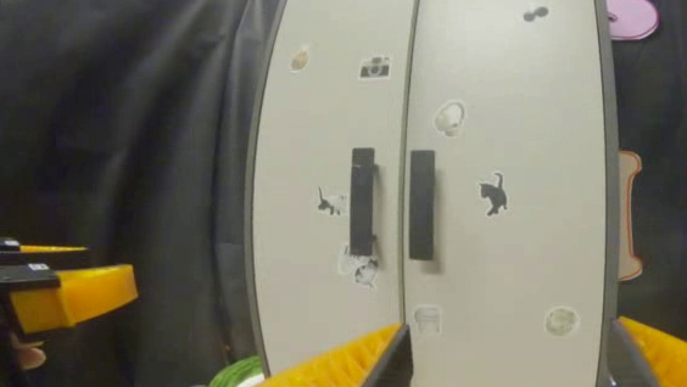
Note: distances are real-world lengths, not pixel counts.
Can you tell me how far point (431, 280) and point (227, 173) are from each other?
0.69m

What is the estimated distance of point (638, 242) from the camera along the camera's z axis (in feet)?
2.06

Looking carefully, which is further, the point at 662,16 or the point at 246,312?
the point at 246,312

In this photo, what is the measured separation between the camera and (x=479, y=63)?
1.497 ft

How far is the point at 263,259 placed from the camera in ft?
1.99

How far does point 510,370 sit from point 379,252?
24.9cm

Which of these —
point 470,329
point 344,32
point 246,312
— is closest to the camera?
point 470,329

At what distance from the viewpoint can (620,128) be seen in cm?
64.2

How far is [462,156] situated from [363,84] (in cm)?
18.8

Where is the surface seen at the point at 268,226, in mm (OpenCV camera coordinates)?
(-119, 58, 601)

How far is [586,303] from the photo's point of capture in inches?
15.10

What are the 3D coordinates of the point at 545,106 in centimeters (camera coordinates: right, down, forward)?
(23.9, -12.2, 41.3)

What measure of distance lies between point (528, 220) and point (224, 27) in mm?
1018

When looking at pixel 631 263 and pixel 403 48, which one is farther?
pixel 631 263

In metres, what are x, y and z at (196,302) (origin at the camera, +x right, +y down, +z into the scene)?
(-0.473, 0.358, 1.089)

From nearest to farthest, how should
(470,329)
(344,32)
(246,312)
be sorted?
(470,329)
(344,32)
(246,312)

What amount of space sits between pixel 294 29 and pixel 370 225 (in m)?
0.39

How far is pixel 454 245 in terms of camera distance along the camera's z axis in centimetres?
46.5

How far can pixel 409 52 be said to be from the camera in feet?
1.66

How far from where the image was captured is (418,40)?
502 millimetres

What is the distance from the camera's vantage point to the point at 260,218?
23.92 inches

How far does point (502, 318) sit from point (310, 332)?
0.29 metres

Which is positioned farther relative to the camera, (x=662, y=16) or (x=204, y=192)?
(x=204, y=192)
